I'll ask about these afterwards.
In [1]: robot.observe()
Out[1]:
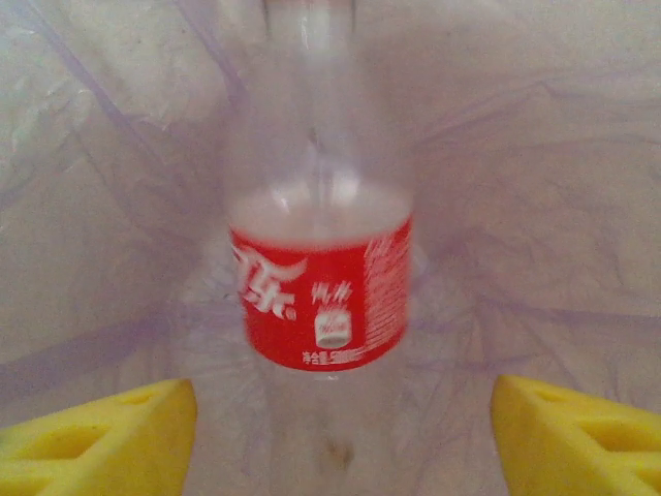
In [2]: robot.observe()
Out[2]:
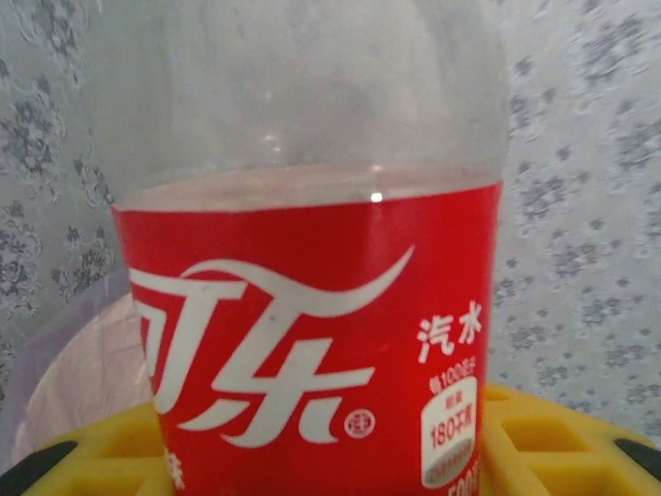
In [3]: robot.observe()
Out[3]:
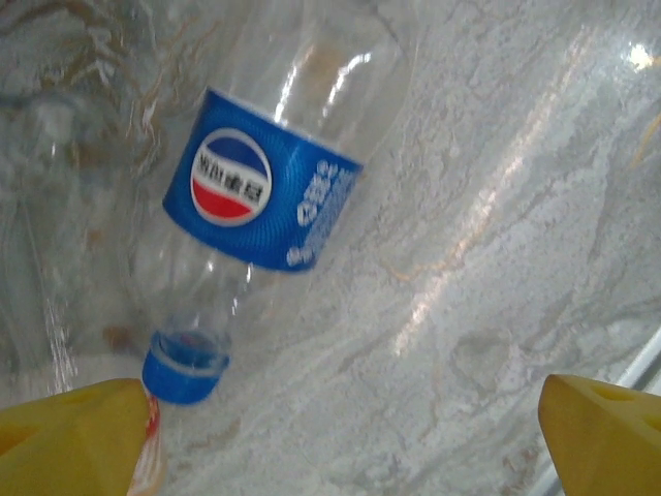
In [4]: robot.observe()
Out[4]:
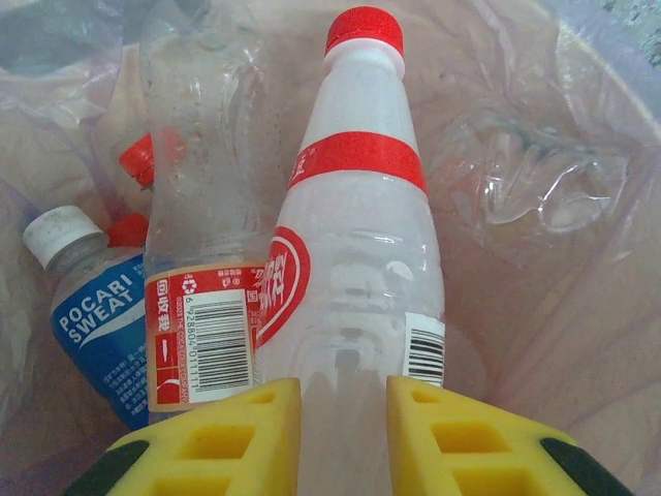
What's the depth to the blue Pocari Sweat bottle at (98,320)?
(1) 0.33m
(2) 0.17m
(2) 0.17m
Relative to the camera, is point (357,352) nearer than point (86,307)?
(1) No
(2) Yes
(2) Yes
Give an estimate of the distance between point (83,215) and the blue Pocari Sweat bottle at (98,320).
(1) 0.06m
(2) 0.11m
(1) 0.06m
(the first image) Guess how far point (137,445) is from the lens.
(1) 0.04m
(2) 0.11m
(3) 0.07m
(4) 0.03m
(3) 0.07m
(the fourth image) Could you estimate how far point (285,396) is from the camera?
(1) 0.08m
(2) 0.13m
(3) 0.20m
(1) 0.08m
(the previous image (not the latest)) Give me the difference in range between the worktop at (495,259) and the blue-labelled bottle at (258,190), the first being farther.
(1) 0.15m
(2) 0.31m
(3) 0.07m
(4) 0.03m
(3) 0.07m
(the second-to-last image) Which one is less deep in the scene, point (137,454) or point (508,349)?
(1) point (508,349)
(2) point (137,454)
(2) point (137,454)
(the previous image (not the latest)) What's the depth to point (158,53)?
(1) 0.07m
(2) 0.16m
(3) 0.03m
(2) 0.16m
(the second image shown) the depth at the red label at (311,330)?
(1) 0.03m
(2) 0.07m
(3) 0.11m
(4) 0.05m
(4) 0.05m
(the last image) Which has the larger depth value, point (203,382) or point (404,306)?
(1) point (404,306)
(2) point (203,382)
(2) point (203,382)
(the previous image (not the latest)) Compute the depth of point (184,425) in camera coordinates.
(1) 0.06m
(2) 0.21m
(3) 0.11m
(2) 0.21m
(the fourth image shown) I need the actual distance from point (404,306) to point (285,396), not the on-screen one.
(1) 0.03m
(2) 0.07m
(1) 0.03m
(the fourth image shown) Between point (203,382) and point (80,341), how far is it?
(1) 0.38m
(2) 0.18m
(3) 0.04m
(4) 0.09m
(4) 0.09m
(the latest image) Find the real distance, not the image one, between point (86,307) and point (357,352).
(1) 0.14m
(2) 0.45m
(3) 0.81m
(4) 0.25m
(1) 0.14m
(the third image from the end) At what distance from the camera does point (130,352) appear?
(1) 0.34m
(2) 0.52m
(1) 0.34m
